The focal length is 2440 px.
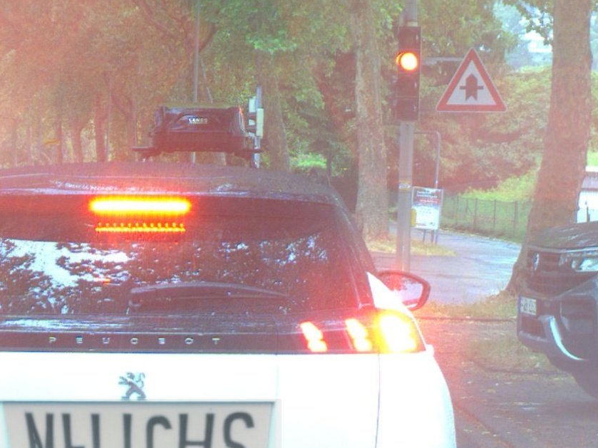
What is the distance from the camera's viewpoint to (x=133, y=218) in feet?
21.6

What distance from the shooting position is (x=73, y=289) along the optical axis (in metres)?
6.19

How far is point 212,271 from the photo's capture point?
6185 millimetres

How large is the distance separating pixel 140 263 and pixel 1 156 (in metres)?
0.45

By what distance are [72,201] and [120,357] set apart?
16.1 inches

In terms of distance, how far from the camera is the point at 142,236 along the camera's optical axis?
6.19 meters

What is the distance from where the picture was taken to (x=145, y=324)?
6191 millimetres

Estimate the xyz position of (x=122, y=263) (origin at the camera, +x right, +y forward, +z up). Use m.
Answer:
(-0.44, 6.17, -0.10)

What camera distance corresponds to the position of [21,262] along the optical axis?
6.27m

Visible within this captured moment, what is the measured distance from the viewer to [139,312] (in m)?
6.17

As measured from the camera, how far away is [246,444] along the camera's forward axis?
6.15m

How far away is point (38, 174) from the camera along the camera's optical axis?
6172 millimetres

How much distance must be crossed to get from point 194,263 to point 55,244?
355 millimetres

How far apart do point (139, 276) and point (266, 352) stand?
38 centimetres

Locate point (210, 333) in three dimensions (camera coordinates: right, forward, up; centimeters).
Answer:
(-22, 618, -28)

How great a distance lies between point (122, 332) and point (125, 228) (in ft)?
0.90

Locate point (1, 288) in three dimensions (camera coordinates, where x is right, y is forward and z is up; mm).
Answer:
(-748, 6138, -162)

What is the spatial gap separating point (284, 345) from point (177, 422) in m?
0.34
